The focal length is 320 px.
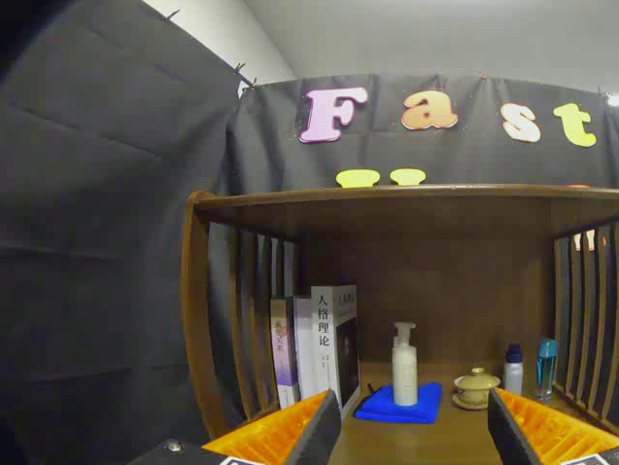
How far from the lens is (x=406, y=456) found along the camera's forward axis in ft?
1.031

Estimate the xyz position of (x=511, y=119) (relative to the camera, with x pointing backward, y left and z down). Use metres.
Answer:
(-0.982, -0.734, -0.537)

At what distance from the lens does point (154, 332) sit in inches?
33.99

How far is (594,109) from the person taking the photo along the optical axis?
0.908 metres

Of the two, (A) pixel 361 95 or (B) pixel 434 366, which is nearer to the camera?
(B) pixel 434 366

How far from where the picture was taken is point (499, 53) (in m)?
1.635

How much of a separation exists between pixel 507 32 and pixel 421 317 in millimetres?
2273

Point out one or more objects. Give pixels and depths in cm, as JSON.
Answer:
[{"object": "pump bottle", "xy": [404, 364], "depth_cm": 47.8}, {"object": "lidded cup", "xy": [476, 386], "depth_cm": 41.6}, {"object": "blue cloth", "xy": [389, 411], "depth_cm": 44.1}, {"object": "smooth wooden countertop", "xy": [413, 456], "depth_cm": 31.1}]

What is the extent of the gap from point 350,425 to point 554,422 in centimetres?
46.0

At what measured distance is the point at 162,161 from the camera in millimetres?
998

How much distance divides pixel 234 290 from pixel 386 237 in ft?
1.051

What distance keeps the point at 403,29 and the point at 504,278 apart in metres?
2.173

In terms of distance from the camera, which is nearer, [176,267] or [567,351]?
[567,351]

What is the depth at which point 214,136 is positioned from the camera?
1207mm

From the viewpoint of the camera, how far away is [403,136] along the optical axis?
1.076 metres

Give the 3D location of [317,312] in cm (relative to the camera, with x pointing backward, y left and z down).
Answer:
(-48.2, -0.8, 14.1)

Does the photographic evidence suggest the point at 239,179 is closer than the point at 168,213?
No

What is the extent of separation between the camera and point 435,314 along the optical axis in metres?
0.576
